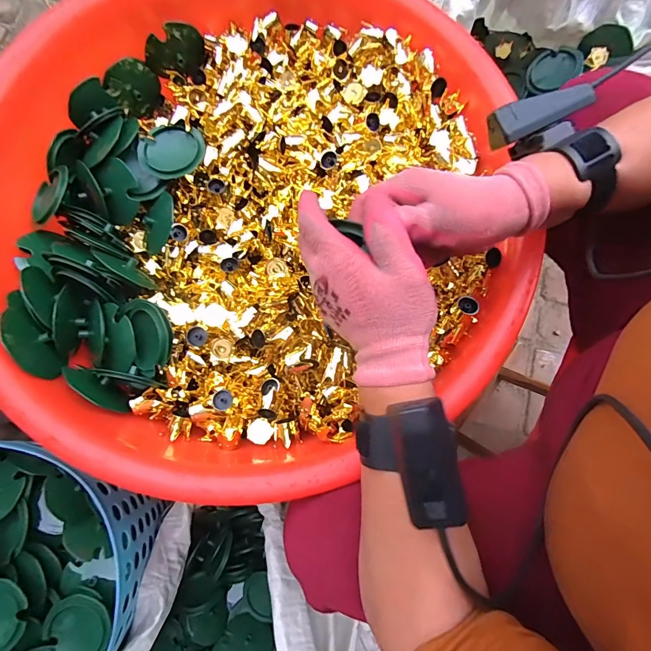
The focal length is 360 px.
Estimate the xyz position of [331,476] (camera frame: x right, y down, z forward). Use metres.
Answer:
(0.005, 0.126, 0.304)

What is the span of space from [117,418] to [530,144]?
43.9 centimetres

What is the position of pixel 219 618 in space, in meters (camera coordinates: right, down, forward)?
(-0.170, 0.468, 0.581)

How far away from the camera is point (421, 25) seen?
0.416m

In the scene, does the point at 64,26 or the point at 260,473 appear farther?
the point at 64,26

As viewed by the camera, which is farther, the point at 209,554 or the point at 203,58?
the point at 209,554

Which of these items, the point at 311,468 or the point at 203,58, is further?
the point at 203,58

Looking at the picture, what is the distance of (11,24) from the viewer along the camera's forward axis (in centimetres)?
99.2

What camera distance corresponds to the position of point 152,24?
0.447 meters

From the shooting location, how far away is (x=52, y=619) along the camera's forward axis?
39.8cm

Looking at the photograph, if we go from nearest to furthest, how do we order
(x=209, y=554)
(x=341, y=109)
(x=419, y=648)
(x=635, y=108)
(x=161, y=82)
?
(x=419, y=648)
(x=635, y=108)
(x=341, y=109)
(x=161, y=82)
(x=209, y=554)

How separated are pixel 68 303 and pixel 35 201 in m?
0.129

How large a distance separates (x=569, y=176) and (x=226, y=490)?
36.0 centimetres

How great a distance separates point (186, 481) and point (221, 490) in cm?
3.1

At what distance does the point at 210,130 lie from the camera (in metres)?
0.434

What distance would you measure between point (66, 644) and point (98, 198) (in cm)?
51.1

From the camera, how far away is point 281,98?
0.450m

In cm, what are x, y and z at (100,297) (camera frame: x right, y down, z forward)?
(-23.5, -2.9, 37.9)

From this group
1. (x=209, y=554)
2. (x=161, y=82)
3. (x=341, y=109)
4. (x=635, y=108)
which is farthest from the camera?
(x=209, y=554)

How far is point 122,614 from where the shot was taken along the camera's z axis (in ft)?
1.451

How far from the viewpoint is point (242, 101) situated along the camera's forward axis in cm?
43.1

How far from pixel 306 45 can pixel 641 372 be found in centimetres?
49.7

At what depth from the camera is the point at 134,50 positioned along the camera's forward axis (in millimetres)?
455
